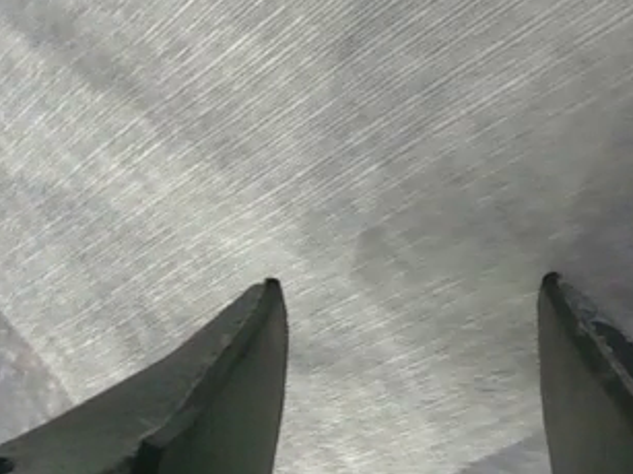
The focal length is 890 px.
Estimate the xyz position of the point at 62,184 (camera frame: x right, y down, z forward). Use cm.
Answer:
(-5.4, -1.2, 20.1)

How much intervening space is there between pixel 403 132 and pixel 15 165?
9.4 centimetres

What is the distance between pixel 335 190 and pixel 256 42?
31mm

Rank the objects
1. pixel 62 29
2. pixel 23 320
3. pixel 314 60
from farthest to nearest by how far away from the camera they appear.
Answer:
pixel 23 320
pixel 62 29
pixel 314 60

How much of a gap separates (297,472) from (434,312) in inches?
2.29

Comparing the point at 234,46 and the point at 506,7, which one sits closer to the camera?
the point at 506,7

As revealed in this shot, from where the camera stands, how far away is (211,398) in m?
0.098

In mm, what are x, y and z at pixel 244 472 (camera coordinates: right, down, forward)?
(-9, 30, 116)

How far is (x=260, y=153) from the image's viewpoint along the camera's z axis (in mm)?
173

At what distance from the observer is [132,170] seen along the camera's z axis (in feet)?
0.623

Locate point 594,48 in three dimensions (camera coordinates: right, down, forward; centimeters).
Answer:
(4.4, -3.0, 13.5)

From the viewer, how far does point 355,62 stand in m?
0.156

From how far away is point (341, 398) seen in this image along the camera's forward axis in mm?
190

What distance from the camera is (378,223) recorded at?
0.168 metres

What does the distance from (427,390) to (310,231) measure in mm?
39

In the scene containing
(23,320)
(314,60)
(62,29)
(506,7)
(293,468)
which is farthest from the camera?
(23,320)

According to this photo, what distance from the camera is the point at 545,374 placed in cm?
14.0

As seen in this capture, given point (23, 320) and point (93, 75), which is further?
point (23, 320)

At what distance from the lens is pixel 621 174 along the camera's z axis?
142mm

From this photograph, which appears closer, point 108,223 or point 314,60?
point 314,60

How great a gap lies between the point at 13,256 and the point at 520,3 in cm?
13.6

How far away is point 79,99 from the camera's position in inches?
7.42

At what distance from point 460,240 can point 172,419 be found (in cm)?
8.2
